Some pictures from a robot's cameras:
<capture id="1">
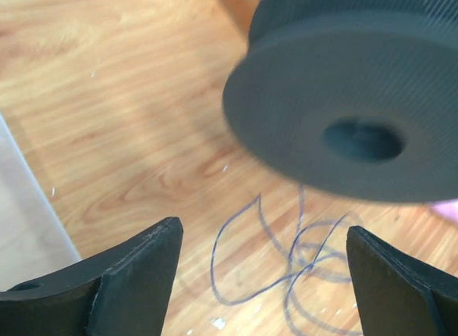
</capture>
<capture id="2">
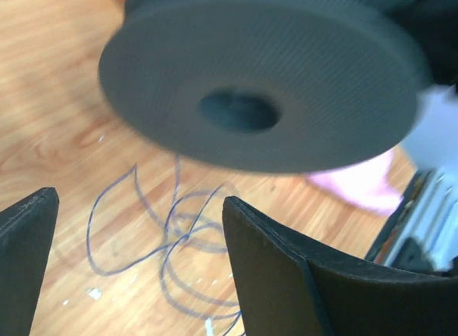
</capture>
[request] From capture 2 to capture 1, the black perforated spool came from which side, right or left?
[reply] Left
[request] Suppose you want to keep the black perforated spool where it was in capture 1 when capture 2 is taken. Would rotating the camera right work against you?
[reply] Yes
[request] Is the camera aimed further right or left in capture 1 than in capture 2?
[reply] Left
